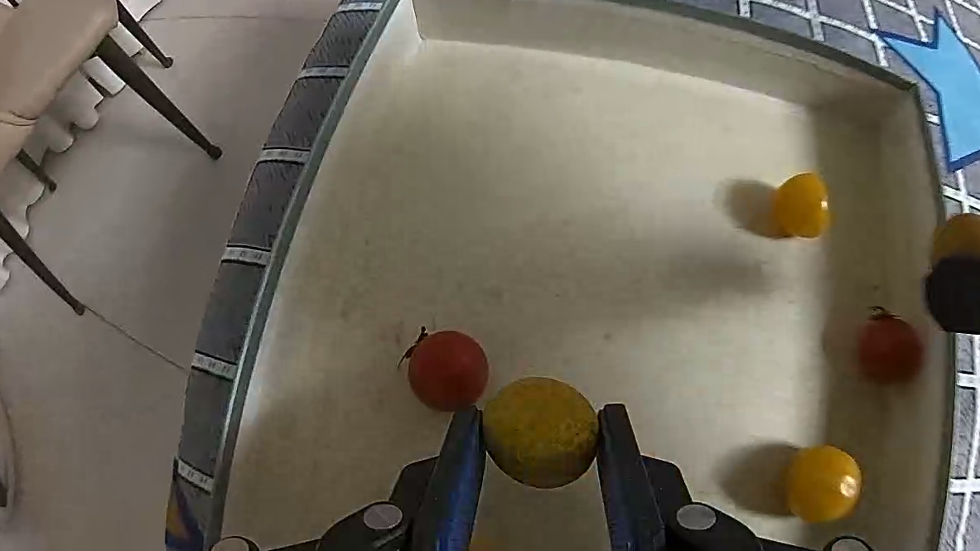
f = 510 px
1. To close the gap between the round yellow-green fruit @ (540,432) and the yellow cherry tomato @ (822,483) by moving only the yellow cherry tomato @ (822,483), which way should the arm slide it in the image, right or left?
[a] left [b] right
[a]
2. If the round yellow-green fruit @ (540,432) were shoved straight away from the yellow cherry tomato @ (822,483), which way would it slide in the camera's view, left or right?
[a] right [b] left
[b]
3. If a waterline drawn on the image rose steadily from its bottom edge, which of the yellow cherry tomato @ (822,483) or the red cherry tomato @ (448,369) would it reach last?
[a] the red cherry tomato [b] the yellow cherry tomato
[a]
